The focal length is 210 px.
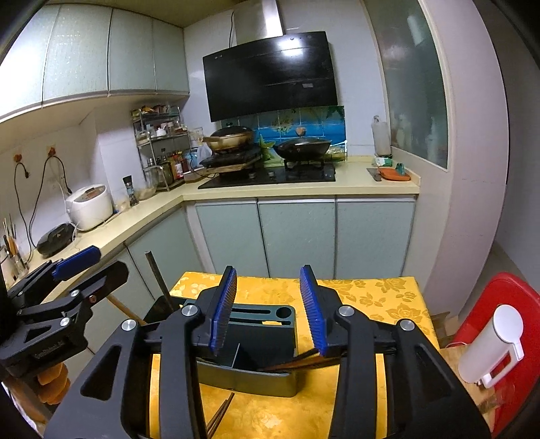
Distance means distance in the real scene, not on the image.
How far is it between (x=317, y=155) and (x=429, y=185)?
59.4 cm

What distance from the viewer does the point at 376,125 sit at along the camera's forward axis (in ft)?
3.446

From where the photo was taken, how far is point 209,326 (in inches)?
2.83

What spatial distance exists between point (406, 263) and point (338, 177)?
0.575m

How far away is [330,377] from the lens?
0.884 feet

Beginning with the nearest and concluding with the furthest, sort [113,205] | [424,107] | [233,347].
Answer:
[233,347] → [424,107] → [113,205]

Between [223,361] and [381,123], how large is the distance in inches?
52.63

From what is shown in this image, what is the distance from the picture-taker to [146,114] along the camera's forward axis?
1043 millimetres

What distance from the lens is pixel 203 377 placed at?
0.253 m

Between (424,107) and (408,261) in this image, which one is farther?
(408,261)

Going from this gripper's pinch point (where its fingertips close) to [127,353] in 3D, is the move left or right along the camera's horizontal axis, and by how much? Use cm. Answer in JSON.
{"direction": "left", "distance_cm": 5.1}

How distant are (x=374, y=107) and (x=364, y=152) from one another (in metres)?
0.318

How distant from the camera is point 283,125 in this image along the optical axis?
130.1 cm

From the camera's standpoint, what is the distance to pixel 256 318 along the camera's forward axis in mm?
232

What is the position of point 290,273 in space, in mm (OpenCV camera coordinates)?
(121, 284, 1122)

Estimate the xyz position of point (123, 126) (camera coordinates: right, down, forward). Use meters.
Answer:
(-0.926, -0.610, 0.991)

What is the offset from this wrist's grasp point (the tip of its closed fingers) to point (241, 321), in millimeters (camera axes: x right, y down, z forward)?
(-34, 86, 106)

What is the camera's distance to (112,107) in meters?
0.868

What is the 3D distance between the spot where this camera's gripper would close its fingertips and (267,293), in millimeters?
386

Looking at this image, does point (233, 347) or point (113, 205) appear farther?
point (113, 205)

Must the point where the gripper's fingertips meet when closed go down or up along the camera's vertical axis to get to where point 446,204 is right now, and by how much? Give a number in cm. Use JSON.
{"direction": "up", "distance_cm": 9.3}

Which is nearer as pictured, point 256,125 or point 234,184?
point 234,184

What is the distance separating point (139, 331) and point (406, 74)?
1.154 m

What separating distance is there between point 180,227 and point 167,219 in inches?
4.48

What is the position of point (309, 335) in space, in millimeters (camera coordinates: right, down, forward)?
(81, 223, 361)

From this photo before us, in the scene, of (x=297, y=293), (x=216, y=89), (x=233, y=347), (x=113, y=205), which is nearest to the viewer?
(x=233, y=347)

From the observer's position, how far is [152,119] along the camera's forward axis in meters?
1.111
